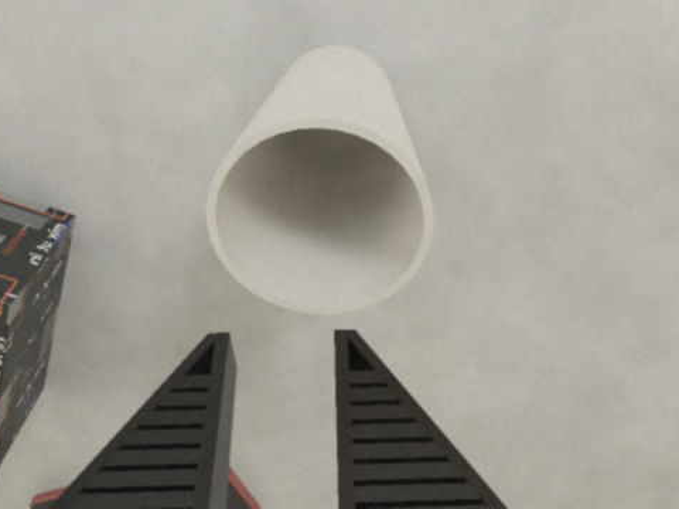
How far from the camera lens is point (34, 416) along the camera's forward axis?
0.426 meters

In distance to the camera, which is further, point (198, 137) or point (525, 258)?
point (525, 258)

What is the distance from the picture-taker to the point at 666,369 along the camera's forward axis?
0.380m

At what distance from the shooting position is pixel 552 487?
0.441 metres

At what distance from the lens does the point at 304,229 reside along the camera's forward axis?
263 mm

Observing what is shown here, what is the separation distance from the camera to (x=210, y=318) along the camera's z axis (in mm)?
374

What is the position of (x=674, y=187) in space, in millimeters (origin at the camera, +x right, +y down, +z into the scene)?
(157, -32, 316)

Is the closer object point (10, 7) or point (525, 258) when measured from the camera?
point (10, 7)

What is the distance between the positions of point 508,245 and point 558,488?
19.8 centimetres

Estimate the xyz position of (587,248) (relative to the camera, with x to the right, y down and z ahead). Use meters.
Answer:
(0.124, -0.003, 0.337)

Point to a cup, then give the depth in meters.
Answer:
(323, 191), 0.285 meters

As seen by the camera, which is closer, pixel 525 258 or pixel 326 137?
pixel 326 137

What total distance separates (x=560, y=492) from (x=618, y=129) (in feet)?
0.845

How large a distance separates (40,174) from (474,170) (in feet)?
0.686

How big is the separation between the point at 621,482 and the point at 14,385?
0.368 m

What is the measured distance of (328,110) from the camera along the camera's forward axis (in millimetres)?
200

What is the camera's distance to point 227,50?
0.951ft

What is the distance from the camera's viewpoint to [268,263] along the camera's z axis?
239 millimetres
